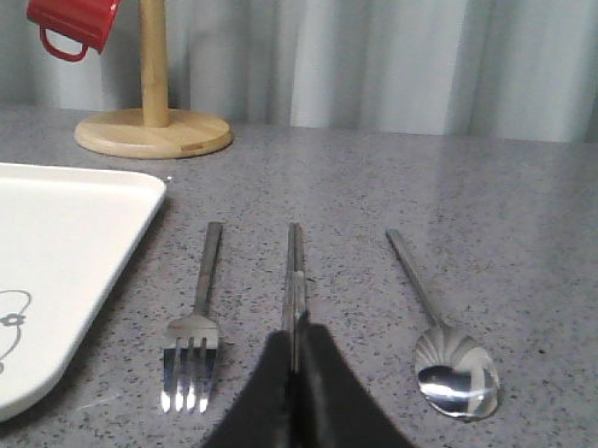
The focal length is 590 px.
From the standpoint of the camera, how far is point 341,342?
0.955ft

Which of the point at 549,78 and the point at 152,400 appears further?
the point at 549,78

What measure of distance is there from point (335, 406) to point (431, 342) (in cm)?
20.7

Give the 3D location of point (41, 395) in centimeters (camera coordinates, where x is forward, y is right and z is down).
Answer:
(22.9, -9.9, 6.6)

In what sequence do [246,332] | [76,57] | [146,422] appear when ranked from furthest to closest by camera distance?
1. [76,57]
2. [246,332]
3. [146,422]

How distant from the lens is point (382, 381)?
0.268 m

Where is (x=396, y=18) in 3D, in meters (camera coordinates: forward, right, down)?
(0.629, 0.103, -0.218)

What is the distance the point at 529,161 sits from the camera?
0.591 meters

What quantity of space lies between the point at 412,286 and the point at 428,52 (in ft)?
1.219

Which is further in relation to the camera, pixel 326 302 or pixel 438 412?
pixel 326 302

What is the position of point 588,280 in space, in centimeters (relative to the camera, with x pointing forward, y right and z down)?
(36.9, 17.7, 3.4)

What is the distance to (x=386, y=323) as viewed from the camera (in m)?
0.309

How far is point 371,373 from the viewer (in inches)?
10.70

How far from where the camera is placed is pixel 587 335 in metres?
0.313

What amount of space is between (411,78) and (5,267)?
46.8 cm

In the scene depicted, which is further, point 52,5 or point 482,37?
point 482,37

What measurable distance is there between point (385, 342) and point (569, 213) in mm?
253

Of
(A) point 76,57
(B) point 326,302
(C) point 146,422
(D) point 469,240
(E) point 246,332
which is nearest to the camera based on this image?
(C) point 146,422

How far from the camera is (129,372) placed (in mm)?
260

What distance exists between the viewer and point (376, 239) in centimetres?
40.2

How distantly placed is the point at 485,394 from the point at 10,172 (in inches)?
14.43

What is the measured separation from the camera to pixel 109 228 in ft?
1.258

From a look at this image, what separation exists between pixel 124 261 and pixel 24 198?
0.462ft
